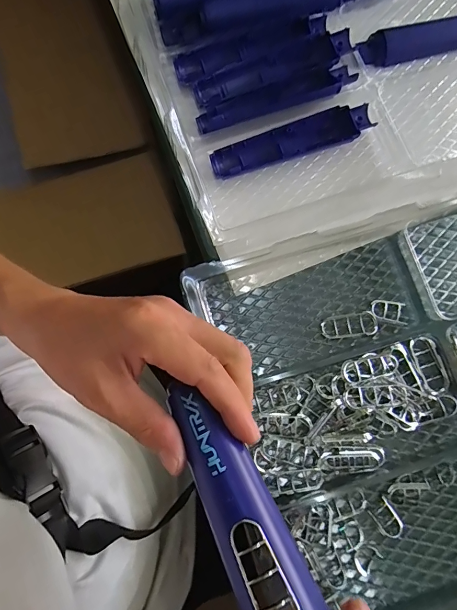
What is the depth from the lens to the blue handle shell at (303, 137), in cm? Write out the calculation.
Opposite edges: (212, 167), (367, 115)
Real size across the view ≈ 16.8 cm
Apparent size = √((367 - 212)² + (167 - 115)²) = 163 px
Focal length ≈ 380 px
Depth = focal length × real size / apparent size = 380 × 16.8 / 163 = 39.2 cm
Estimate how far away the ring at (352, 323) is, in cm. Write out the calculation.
Opposite edges: (320, 330), (378, 322)
Real size across the view ≈ 5.6 cm
Apparent size = √((378 - 320)² + (330 - 322)²) = 59 px
Depth = focal length × real size / apparent size = 380 × 5.6 / 59 = 36.1 cm
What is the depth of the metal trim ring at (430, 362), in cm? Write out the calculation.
Opposite edges: (416, 337), (444, 393)
Real size across the view ≈ 5.8 cm
Apparent size = √((444 - 416)² + (393 - 337)²) = 63 px
Depth = focal length × real size / apparent size = 380 × 5.8 / 63 = 35.0 cm
